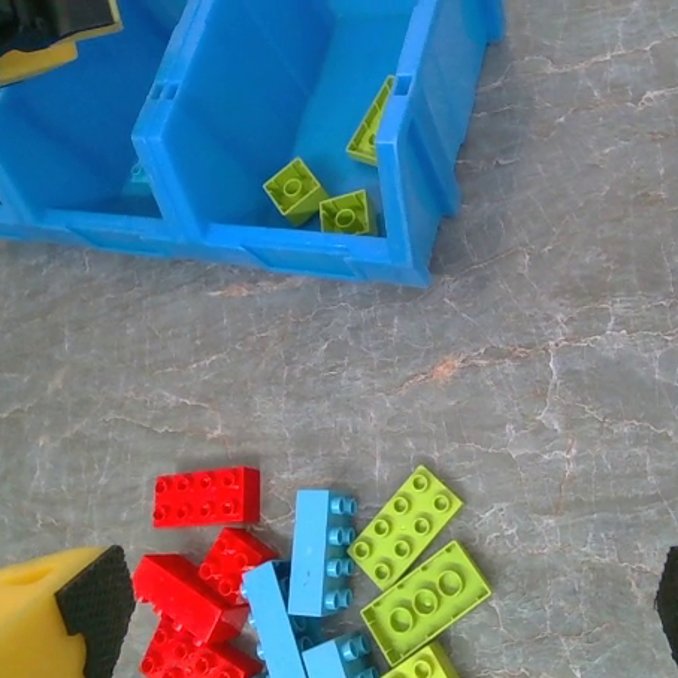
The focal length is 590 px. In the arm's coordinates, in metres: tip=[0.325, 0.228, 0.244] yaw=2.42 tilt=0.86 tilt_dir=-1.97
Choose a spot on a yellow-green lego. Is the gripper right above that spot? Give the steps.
Yellow-green lego: pixel (423, 507)
Spot straight below the gripper: (547, 565)
Error right in the image ≈ -0.063 m
Error up in the image ≈ 0.030 m
Image right, in the arm's axes = (cos(yaw), sin(yaw)) = (cos(2.42), sin(2.42)) = (-0.751, 0.661)
Image up, in the arm's axes = (-sin(yaw), cos(yaw)) = (-0.661, -0.751)
Move = error right × image right + error up × image up = -0.063 × (-0.751, 0.661) + 0.030 × (-0.661, -0.751) = (0.027, -0.064) m
New position = tip + move = (0.325, 0.228) + (0.027, -0.064) = (0.352, 0.164) m
Distance to move = √(0.027² + (-0.064)²) = 0.069 m
Lined up (within 0.02 m)? 0.069 ≥ 0.02, so no
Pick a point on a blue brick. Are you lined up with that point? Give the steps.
Blue brick: pixel (323, 568)
Spot straight below the gripper: (547, 565)
Error right in the image ≈ -0.110 m
Error up in the image ≈ -0.001 m
Image right, in the arm's axes = (cos(yaw), sin(yaw)) = (cos(2.42), sin(2.42)) = (-0.751, 0.661)
Image up, in the arm's axes = (-sin(yaw), cos(yaw)) = (-0.661, -0.751)
Move = error right × image right + error up × image up = -0.110 × (-0.751, 0.661) + (-0.001) × (-0.661, -0.751) = (0.083, -0.072) m
New position = tip + move = (0.325, 0.228) + (0.083, -0.072) = (0.408, 0.156) m
Distance to move = √(0.083² + (-0.072)²) = 0.110 m
Lined up (within 0.02 m)? 0.110 ≥ 0.02, so no
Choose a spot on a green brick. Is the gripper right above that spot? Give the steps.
Green brick: pixel (293, 190)
Spot straight below the gripper: (547, 565)
Error right in the image ≈ -0.145 m
Error up in the image ≈ 0.241 m
Image right, in the arm's axes = (cos(yaw), sin(yaw)) = (cos(2.42), sin(2.42)) = (-0.751, 0.661)
Image up, in the arm's axes = (-sin(yaw), cos(yaw)) = (-0.661, -0.751)
Move = error right × image right + error up × image up = -0.145 × (-0.751, 0.661) + 0.241 × (-0.661, -0.751) = (-0.050, -0.277) m
New position = tip + move = (0.325, 0.228) + (-0.050, -0.277) = (0.275, -0.049) m
Distance to move = √((-0.050)² + (-0.277)²) = 0.281 m
Lined up (within 0.02 m)? 0.281 ≥ 0.02, so no
